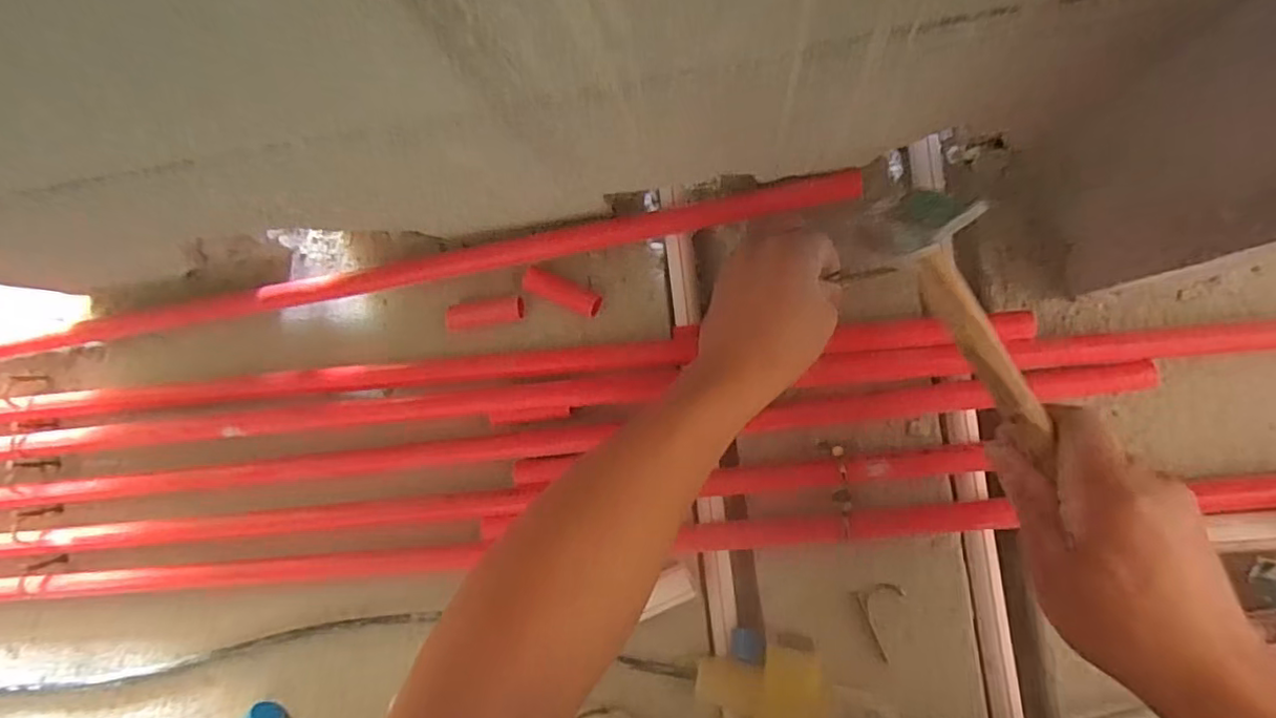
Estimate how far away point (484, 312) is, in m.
0.493
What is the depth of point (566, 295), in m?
0.475
